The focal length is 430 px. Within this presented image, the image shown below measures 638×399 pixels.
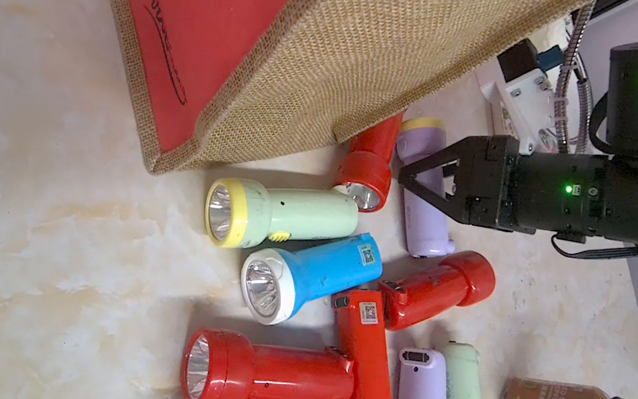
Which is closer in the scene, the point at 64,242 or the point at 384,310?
the point at 64,242

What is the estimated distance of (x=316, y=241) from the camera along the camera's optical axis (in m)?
0.359

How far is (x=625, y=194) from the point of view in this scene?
31.5 cm

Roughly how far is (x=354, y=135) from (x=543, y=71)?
166mm

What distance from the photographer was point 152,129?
0.288m

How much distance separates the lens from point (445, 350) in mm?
402

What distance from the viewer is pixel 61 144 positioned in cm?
25.6

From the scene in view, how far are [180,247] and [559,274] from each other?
0.491 metres

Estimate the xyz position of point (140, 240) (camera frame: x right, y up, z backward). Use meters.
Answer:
(-0.120, -0.026, -0.276)

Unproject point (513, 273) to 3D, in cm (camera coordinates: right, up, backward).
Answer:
(21.5, -7.8, -52.3)

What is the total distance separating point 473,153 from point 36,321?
12.88 inches

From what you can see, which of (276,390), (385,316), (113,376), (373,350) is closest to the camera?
(113,376)

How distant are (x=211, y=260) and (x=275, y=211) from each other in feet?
0.190

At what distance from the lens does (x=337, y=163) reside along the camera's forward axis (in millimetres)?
396

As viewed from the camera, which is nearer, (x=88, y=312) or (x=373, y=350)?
(x=88, y=312)

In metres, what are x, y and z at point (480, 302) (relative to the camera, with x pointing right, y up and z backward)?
(0.149, -0.091, -0.433)

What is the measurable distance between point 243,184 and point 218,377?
4.49 inches

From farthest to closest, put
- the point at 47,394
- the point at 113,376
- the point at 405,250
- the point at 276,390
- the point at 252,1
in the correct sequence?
1. the point at 405,250
2. the point at 276,390
3. the point at 113,376
4. the point at 47,394
5. the point at 252,1

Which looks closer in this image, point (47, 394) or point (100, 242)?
point (47, 394)

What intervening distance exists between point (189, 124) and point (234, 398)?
0.158 metres

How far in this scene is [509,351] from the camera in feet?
1.606

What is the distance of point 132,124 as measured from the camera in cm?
28.7

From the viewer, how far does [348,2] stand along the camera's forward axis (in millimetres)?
176
